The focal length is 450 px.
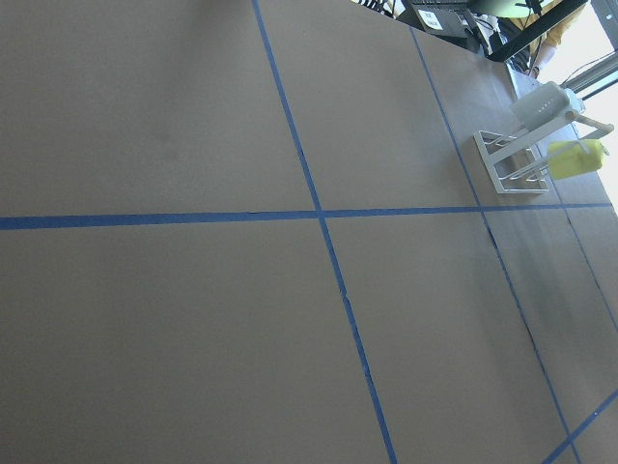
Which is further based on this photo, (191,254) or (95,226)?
(191,254)

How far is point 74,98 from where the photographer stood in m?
0.400

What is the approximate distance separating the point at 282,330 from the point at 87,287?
184 millimetres

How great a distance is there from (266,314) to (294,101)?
0.292m

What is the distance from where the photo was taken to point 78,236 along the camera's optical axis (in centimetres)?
36.0

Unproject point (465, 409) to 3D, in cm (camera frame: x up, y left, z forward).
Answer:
(-22.5, -20.1, 57.8)

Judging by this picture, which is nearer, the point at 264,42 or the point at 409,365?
the point at 409,365

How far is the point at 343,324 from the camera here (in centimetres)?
50.1

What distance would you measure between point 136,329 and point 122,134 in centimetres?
18.1

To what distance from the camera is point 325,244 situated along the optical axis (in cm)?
52.9

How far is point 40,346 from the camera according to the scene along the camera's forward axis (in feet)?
1.038

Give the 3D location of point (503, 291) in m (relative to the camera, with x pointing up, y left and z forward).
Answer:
(-0.094, -0.323, 0.747)

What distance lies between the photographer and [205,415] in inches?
14.57

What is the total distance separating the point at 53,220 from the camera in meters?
0.352

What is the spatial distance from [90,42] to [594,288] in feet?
3.496

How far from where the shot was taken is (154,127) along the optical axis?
441 mm

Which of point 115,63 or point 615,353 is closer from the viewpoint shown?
point 115,63

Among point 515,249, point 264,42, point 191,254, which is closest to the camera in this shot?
point 191,254

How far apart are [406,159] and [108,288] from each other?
1.624ft

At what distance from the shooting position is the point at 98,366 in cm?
33.5

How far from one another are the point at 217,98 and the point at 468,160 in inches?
20.61

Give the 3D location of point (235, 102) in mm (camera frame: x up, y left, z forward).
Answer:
(152, 86, 520)

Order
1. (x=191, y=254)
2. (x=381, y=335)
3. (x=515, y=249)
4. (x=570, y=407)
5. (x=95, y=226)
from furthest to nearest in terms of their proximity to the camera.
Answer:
(x=515, y=249) → (x=570, y=407) → (x=381, y=335) → (x=191, y=254) → (x=95, y=226)
